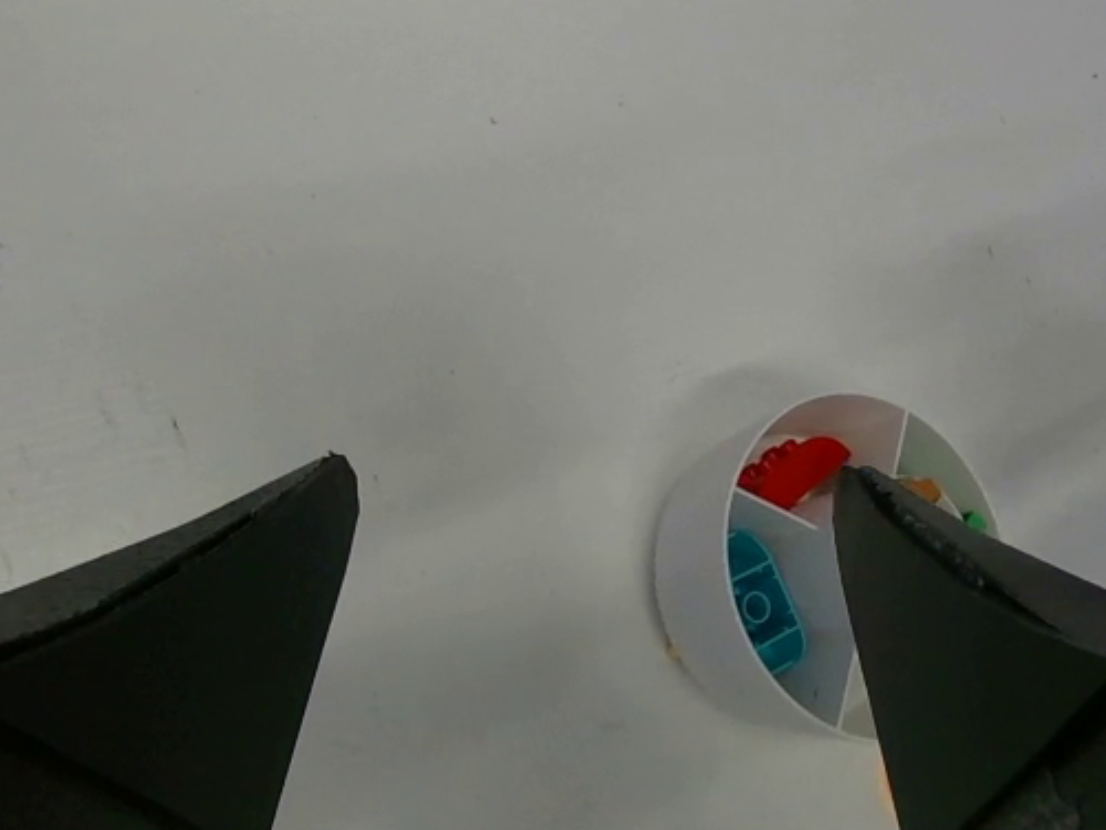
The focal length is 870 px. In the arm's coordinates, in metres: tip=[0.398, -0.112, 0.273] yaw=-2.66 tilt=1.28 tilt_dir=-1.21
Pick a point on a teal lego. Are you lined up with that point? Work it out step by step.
Teal lego: at (762, 601)
Going straight down, the gripper lands at: (391, 616)
Error right in the image ≈ 0.148 m
Error up in the image ≈ 0.009 m
Image right, in the arm's axes = (cos(yaw), sin(yaw)) = (cos(-2.66), sin(-2.66)) = (-0.886, -0.463)
Image up, in the arm's axes = (-sin(yaw), cos(yaw)) = (0.463, -0.886)
Move = error right * image right + error up * image up = 0.148 * (-0.886, -0.463) + 0.009 * (0.463, -0.886) = (-0.127, -0.076) m
Goal = tip + move = (0.398, -0.112) + (-0.127, -0.076) = (0.271, -0.188) m
Length of the move = sqrt((-0.127)^2 + (-0.076)^2) = 0.148 m
Lined up (within 0.02 m)? 0.148 >= 0.02, so no
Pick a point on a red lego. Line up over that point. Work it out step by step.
Red lego: at (789, 469)
Going straight down, the gripper lands at: (391, 616)
Error right in the image ≈ 0.167 m
Error up in the image ≈ 0.072 m
Image right, in the arm's axes = (cos(yaw), sin(yaw)) = (cos(-2.66), sin(-2.66)) = (-0.886, -0.463)
Image up, in the arm's axes = (-sin(yaw), cos(yaw)) = (0.463, -0.886)
Move = error right * image right + error up * image up = 0.167 * (-0.886, -0.463) + 0.072 * (0.463, -0.886) = (-0.115, -0.141) m
Goal = tip + move = (0.398, -0.112) + (-0.115, -0.141) = (0.283, -0.253) m
Length of the move = sqrt((-0.115)^2 + (-0.141)^2) = 0.182 m
Lined up to begin with (within 0.02 m)? 0.182 >= 0.02, so no
